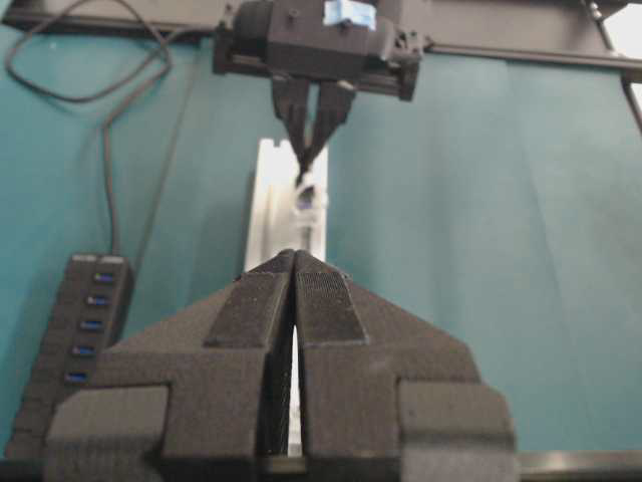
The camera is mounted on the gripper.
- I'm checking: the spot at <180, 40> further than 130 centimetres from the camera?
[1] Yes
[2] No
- 2
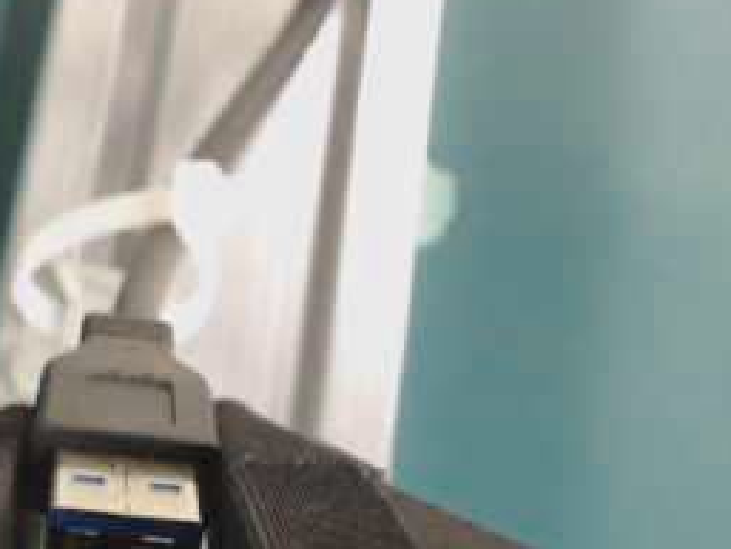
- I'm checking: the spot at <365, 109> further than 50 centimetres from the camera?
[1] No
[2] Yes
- 1
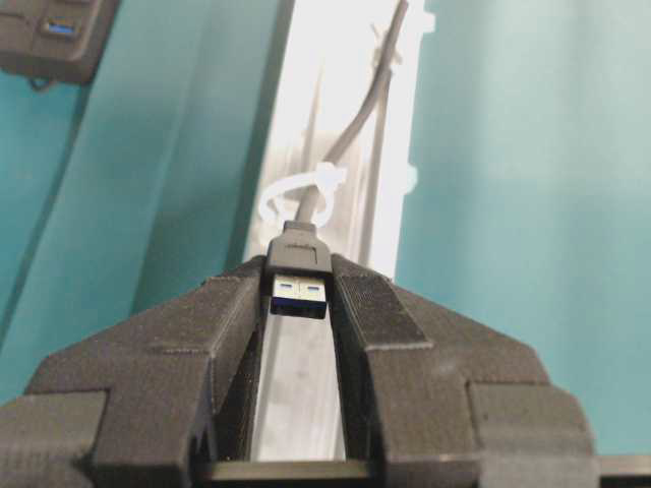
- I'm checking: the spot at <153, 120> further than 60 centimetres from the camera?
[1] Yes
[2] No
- 2
